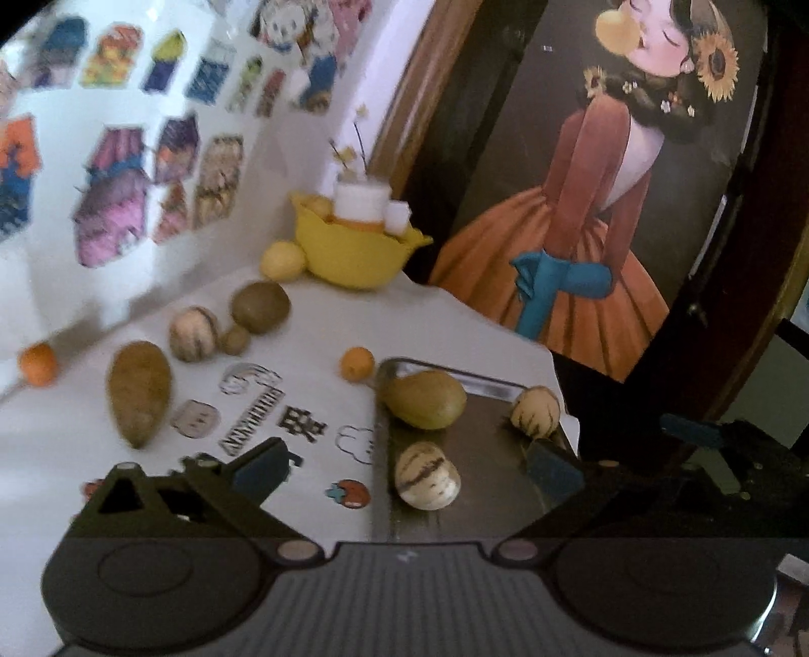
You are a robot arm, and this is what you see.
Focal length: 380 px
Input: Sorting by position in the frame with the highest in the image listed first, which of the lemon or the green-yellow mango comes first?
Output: The lemon
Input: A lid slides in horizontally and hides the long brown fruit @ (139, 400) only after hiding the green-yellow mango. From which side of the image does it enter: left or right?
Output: Right
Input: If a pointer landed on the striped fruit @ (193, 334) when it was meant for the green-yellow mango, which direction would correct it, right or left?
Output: Right
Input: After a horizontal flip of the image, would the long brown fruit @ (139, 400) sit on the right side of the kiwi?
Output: Yes
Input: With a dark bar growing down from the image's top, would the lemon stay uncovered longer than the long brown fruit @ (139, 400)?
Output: No
